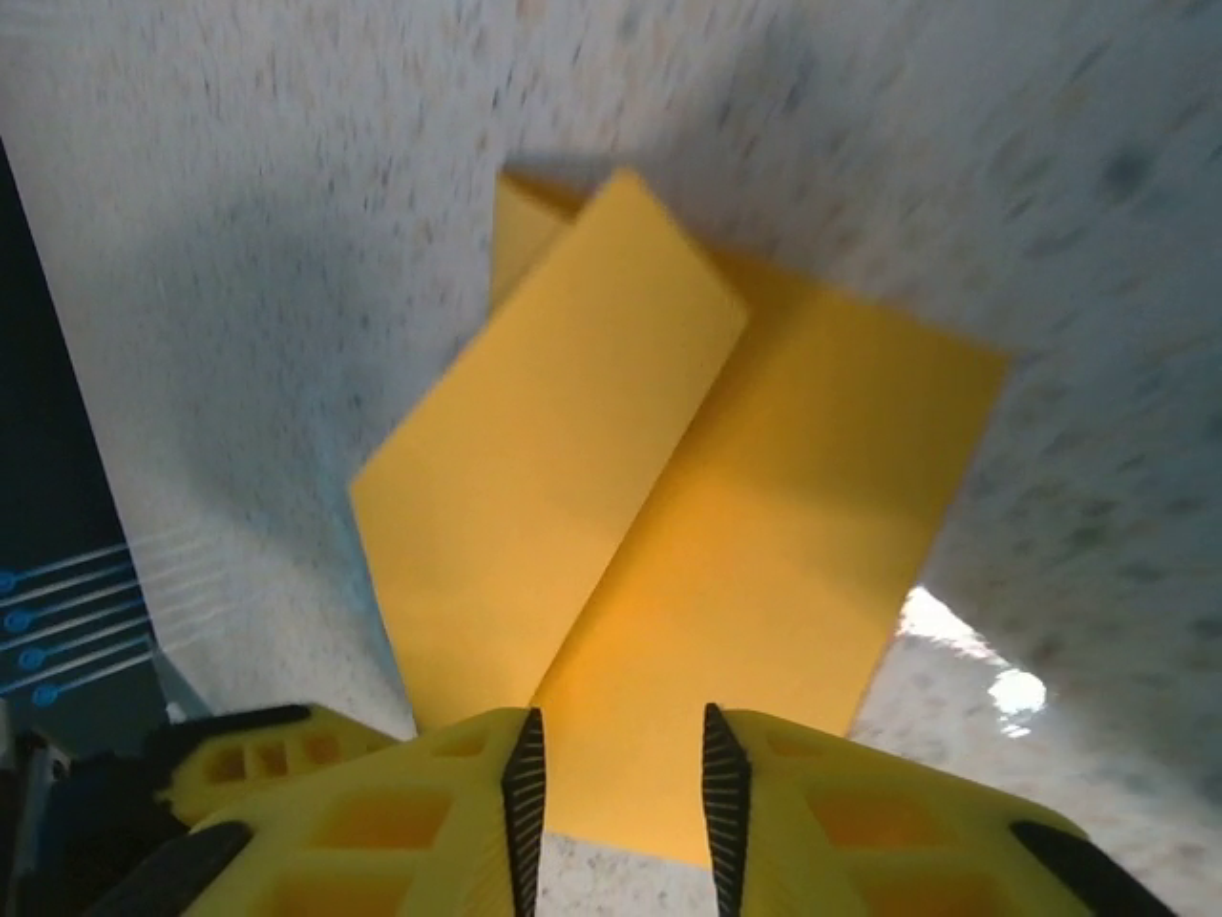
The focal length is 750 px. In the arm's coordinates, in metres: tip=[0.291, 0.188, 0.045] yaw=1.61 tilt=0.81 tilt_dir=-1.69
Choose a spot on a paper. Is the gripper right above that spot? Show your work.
Paper: at (760, 574)
Where the gripper would land: (796, 627)
Offset right in the picture ≈ -0.007 m
Offset up in the picture ≈ 0.007 m
Picture right, in the arm's axes = (cos(yaw), sin(yaw)) = (cos(1.61), sin(1.61)) = (-0.039, 0.999)
Picture up, in the arm's axes = (-sin(yaw), cos(yaw)) = (-0.999, -0.039)
Move = offset right × picture right + offset up × picture up = -0.007 × (-0.039, 0.999) + 0.007 × (-0.999, -0.039) = (-0.007, -0.007) m
New position = tip + move = (0.291, 0.188) + (-0.007, -0.007) = (0.284, 0.181) m
Length of the move = √((-0.007)² + (-0.007)²) = 0.010 m
Lined up (within 0.02 m)? 0.010 < 0.02, so yes
